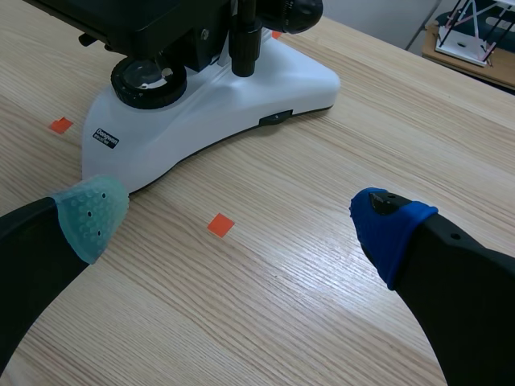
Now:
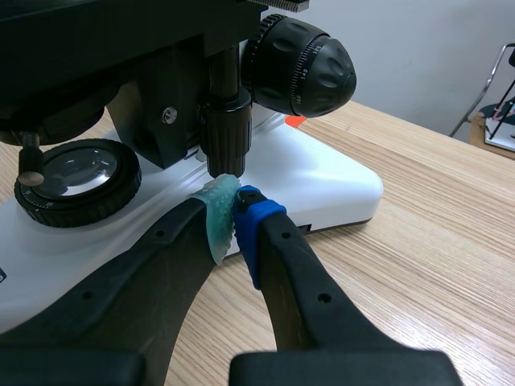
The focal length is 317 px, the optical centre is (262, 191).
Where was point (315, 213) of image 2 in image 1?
[295, 101]
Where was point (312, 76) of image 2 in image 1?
[296, 6]
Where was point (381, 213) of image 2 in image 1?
[339, 103]
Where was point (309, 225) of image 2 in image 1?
[291, 110]
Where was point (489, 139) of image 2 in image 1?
[439, 47]
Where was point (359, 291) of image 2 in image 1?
[323, 151]
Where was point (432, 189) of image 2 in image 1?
[375, 86]
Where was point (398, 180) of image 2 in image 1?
[352, 80]
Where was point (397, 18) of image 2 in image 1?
out of view
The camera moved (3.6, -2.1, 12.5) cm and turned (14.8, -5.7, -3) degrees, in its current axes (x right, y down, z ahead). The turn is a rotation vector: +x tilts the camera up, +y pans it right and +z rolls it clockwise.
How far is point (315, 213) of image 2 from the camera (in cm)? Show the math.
Match in image 1: (295, 101)
Lens distortion: small
Without the rotation = (295, 101) rotated by (-14.8, 5.7, 3) degrees = (328, 187)
Disparity in y = 187 - 213 = -26 px
Pixels from centre = 187 - 191 = -4 px
Depth = (focal length * move down - pixels from centre * move ahead) / disparity = (317 * (-2.1) - (-4) * 12.5) / (-26) = (-665.7 - (-50)) / (-26) = -615.7 / (-26) = 23.7 cm
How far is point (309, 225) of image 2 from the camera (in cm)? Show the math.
Match in image 1: (291, 110)
Lens distortion: small
Without the rotation = (291, 110) rotated by (-14.8, 5.7, 3) degrees = (324, 195)
Disparity in y = 195 - 225 = -30 px
Pixels from centre = 195 - 191 = 4 px
Depth = (focal length * move down - pixels from centre * move ahead) / disparity = (317 * (-2.1) - 4 * 12.5) / (-30) = (-665.7 - 50) / (-30) = -715.7 / (-30) = 23.9 cm
